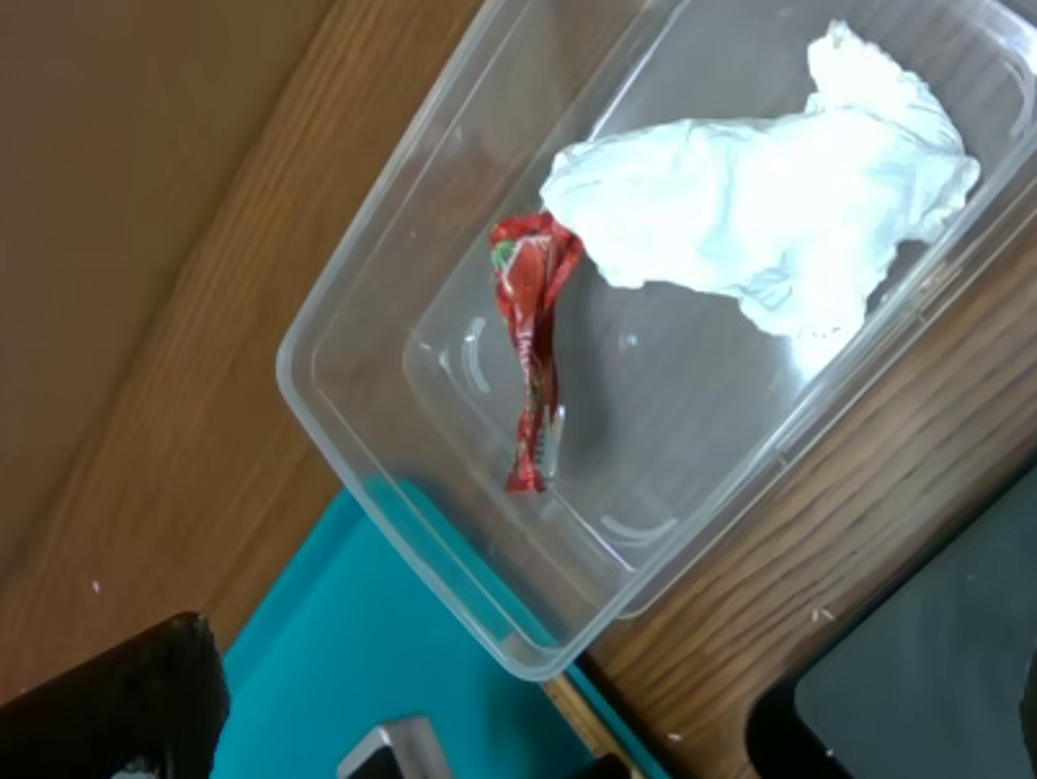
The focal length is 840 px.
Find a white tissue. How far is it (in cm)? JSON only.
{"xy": [757, 212], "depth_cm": 33.9}
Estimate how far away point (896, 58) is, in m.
0.349
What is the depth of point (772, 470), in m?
0.380
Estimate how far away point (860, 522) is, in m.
0.363
